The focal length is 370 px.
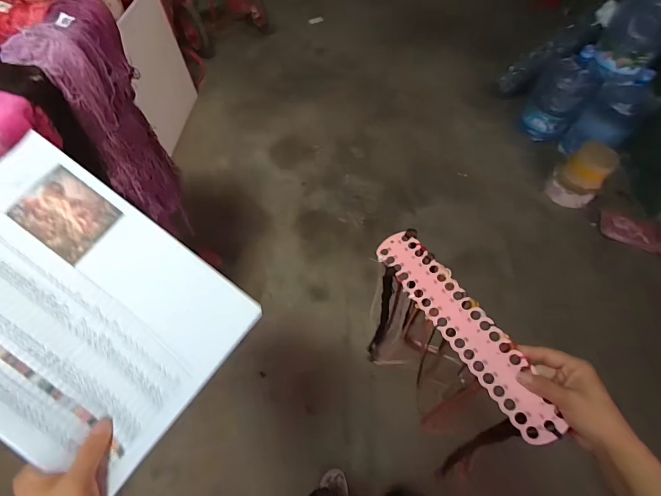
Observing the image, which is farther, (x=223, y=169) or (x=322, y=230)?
(x=223, y=169)

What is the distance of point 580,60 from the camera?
5.059 feet

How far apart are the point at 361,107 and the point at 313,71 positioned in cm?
39.4

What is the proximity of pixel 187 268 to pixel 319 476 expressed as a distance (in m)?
1.07

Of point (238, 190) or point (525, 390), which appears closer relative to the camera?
point (525, 390)

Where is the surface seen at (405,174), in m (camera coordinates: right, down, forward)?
(0.376, -0.371, 1.840)

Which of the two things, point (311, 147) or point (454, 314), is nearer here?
point (454, 314)

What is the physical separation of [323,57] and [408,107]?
2.057 ft

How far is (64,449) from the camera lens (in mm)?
304

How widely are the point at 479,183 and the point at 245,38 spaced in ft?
5.58

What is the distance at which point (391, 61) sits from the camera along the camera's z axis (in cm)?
219.2

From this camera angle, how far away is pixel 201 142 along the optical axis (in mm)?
1952

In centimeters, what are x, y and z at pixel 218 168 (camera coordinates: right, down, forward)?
(-58.6, -41.5, 190.4)

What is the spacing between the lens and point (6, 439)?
29.1cm

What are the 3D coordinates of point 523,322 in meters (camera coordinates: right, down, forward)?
(0.723, 0.279, 1.367)

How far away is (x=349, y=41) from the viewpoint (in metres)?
2.30

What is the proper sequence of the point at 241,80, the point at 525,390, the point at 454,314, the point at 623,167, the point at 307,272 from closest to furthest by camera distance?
the point at 525,390 → the point at 454,314 → the point at 307,272 → the point at 623,167 → the point at 241,80

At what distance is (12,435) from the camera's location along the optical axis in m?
0.29

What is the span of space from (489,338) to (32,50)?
0.76 metres

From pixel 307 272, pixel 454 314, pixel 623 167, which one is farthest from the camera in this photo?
pixel 623 167

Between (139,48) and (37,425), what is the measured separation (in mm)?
1759

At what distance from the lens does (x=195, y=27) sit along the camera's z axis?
2.07m

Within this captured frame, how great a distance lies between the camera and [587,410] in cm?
35.9
